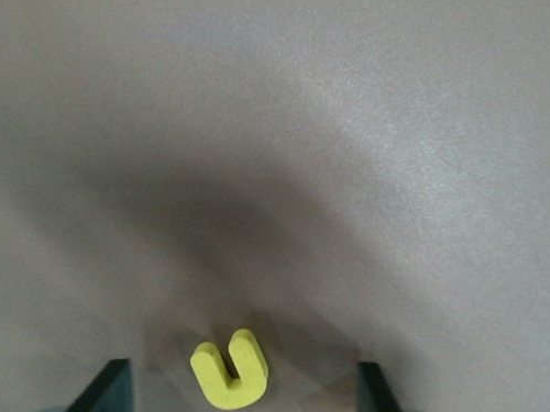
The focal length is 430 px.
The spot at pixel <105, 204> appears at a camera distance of 0.150 m.
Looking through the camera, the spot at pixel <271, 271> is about 0.149 m away.
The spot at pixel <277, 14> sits 0.140 m from the camera.
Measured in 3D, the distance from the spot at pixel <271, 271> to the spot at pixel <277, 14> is 0.086 m.
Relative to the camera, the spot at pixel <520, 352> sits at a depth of 0.147 m.
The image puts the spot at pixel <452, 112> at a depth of 0.141 m.
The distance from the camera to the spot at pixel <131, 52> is 0.144 m.
